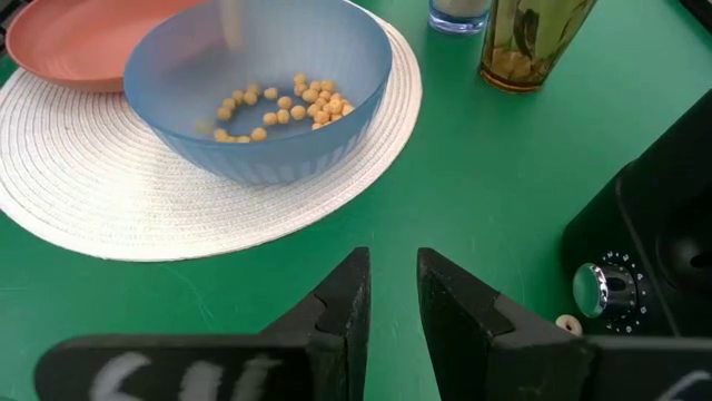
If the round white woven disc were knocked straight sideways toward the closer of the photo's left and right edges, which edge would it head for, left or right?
left
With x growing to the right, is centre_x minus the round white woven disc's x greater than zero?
yes
